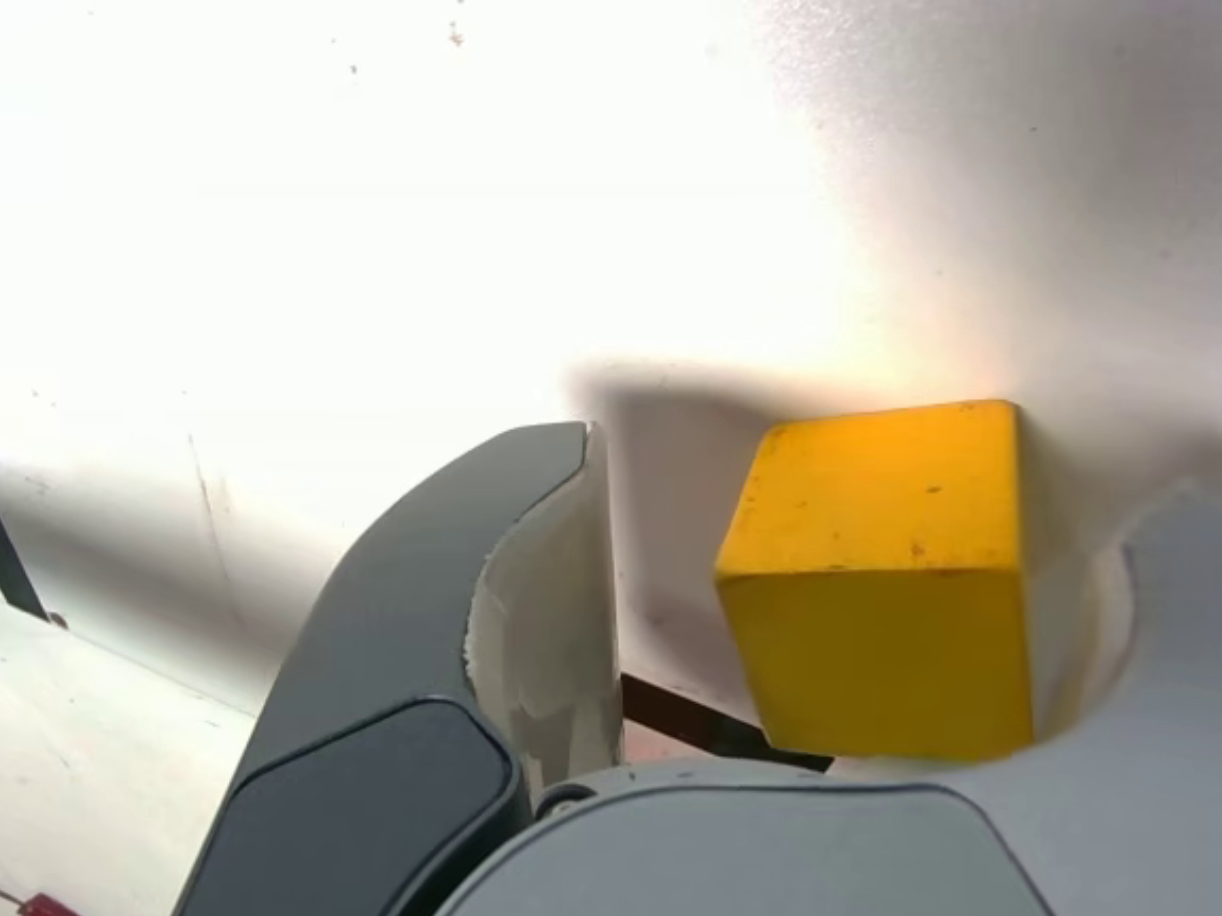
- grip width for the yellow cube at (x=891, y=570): 3.8 centimeters
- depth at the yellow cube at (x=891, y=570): 10.5 centimeters
